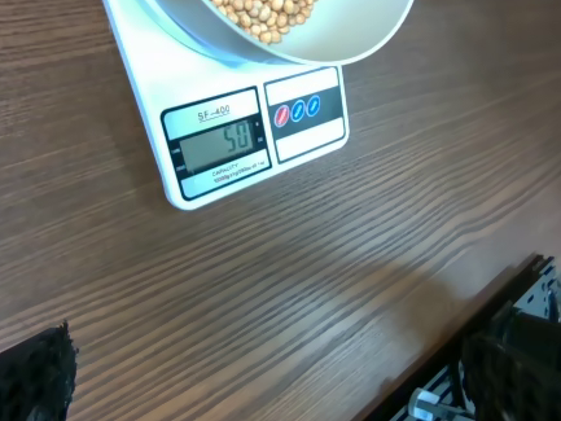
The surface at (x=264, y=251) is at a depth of 12.1 inches.
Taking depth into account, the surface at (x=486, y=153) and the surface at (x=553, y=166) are 7.0 inches apart.
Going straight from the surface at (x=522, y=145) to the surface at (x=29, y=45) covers 20.8 inches.
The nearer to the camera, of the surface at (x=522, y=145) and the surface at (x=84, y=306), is the surface at (x=84, y=306).
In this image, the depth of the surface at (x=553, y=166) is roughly 22.6 inches.
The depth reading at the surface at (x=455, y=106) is 16.8 inches.
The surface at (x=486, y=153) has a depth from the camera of 18.5 inches.
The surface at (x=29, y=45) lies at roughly 8.3 inches from the camera.
